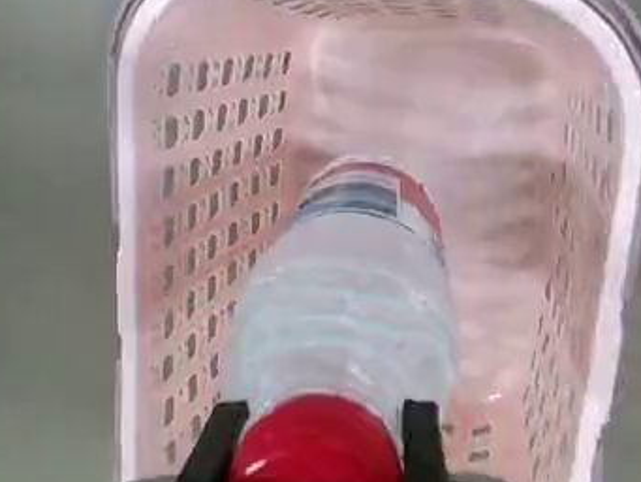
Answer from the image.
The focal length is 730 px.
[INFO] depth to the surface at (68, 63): 18 inches
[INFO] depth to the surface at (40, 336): 20 inches
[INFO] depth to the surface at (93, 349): 20 inches
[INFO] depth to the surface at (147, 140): 11 inches
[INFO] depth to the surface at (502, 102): 15 inches
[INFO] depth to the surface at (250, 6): 12 inches
